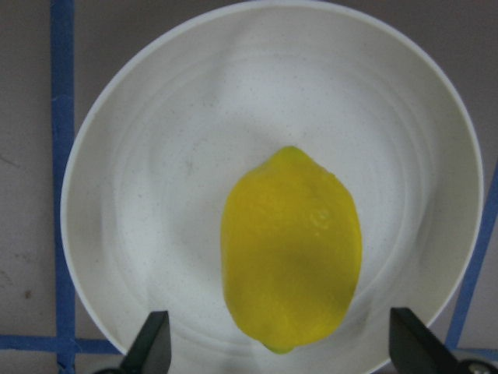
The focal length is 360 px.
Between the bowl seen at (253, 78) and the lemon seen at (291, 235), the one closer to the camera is the lemon.
